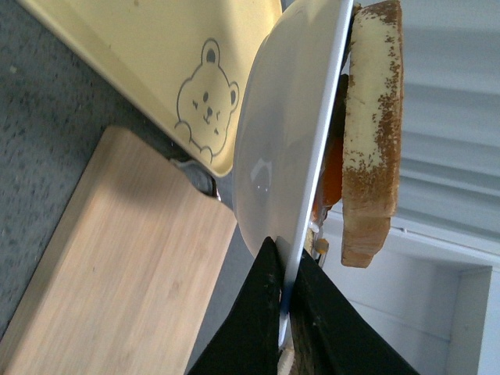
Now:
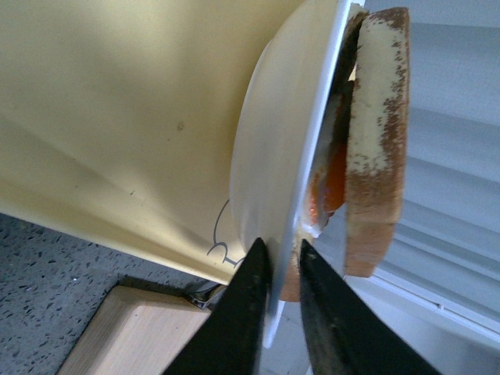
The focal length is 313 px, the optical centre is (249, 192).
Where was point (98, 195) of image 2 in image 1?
[89, 36]
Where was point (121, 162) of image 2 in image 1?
[100, 16]
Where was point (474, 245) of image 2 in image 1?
[415, 154]
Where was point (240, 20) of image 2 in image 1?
out of view
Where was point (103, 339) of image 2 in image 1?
[107, 154]
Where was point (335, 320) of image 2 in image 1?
on the gripper
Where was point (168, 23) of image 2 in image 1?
out of view
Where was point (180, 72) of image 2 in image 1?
out of view
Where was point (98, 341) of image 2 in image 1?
[103, 156]
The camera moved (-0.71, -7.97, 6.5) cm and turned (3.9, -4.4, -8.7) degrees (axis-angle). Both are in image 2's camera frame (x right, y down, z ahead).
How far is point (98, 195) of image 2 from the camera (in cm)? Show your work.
Same point in image 1: (89, 36)
Lens distortion: small
Corrected for the turn = (89, 36) rotated by (-3.9, 4.4, 8.7) degrees = (145, 47)
Parallax in y = 47 − 195 = -148 px
Pixels from centre = 47 − 192 = -145 px
Depth = (focal length × move down − pixels from centre × move ahead) / parallax = (313 × (-7.97) − (-145) × 6.5) / (-148) = (-2494.61 − (-942.5)) / (-148) = -1552.11 / (-148) = 10.5 cm
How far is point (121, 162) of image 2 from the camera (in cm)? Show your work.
Same point in image 1: (100, 16)
Lens distortion: small
Corrected for the turn = (100, 16) rotated by (-3.9, 4.4, 8.7) degrees = (158, 30)
Parallax in y = 30 − 162 = -132 px
Pixels from centre = 30 − 192 = -162 px
Depth = (focal length × move down − pixels from centre × move ahead) / parallax = (313 × (-7.97) − (-162) × 6.5) / (-132) = (-2494.61 − (-1053)) / (-132) = -1441.61 / (-132) = 10.9 cm
